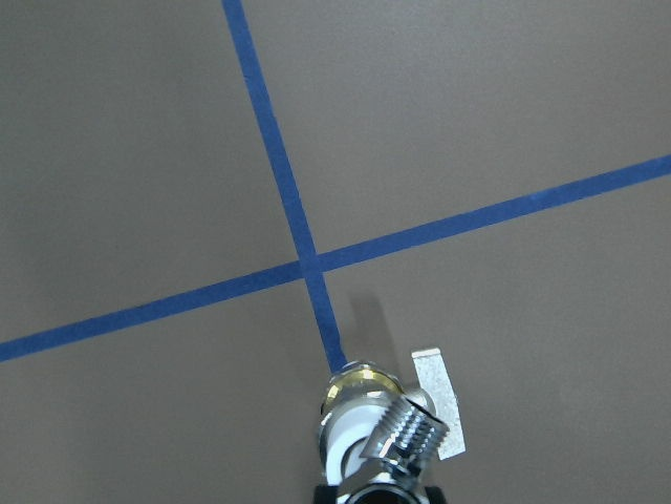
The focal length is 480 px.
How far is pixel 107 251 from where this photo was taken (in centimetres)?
26.3

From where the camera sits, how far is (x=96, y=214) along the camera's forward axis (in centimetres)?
26.3

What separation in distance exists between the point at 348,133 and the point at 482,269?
102mm

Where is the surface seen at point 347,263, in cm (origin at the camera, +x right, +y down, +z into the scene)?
(0.6, 0.7, 26.0)

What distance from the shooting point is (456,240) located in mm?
259

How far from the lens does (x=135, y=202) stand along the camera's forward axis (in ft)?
0.862

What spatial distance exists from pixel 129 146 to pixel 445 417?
22.4 centimetres

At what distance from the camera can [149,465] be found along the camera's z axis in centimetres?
26.3

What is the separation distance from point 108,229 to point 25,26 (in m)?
0.120

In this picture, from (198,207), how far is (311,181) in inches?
2.48

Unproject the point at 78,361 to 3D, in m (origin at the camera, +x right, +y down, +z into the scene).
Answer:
(-0.141, 0.061, 0.264)

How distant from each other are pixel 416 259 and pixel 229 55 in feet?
0.491

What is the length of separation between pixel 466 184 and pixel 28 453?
280mm

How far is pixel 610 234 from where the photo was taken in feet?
0.842

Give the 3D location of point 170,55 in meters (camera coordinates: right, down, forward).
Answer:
(-0.090, -0.106, 0.262)

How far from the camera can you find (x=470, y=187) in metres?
0.258

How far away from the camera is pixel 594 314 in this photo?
25.7cm

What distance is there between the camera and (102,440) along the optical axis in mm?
264
